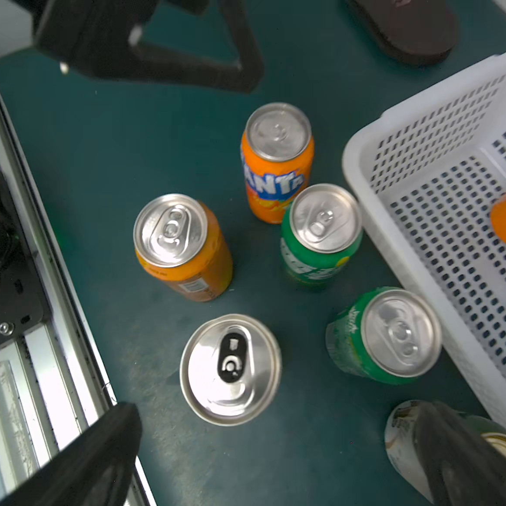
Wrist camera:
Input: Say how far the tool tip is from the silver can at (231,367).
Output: 70 millimetres
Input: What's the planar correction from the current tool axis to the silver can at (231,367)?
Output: left: 24 millimetres, down: 36 millimetres
